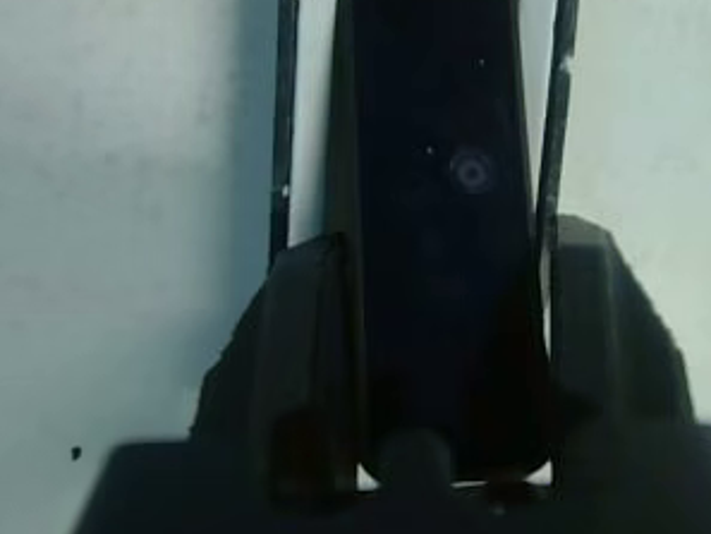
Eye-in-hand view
<question>Does the spot at (53, 49) fall at a range of less than 250 millimetres from the camera? Yes or no?</question>
<answer>yes</answer>
<question>What depth would a depth sensor at the camera report for the spot at (130, 99)? Reply in plain English.</question>
<answer>Estimated at 129 millimetres.</answer>
<question>What's the distance to the spot at (132, 85) from the camera position? Reply in plain English.</question>
<answer>129 millimetres, roughly.</answer>
<question>Which is further into the scene, the spot at (501, 190) or the spot at (159, 199)? Reply in plain English.</question>
<answer>The spot at (159, 199) is farther.</answer>
<question>Is the camera closer to the spot at (400, 377) than to the spot at (197, 334)? Yes or no?</question>
<answer>yes</answer>
